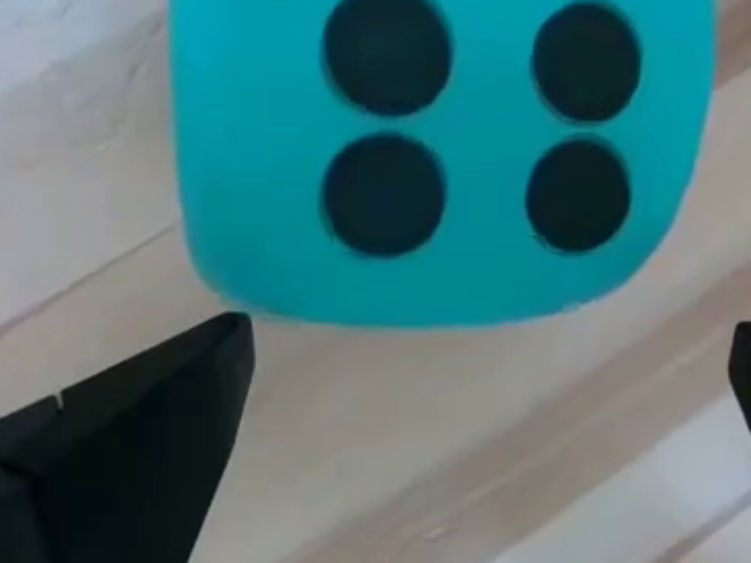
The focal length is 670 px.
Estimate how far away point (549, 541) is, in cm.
20.2
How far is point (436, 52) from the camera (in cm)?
8.7
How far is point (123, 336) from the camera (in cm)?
15.8
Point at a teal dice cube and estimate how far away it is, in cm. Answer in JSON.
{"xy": [436, 84], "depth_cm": 8.8}
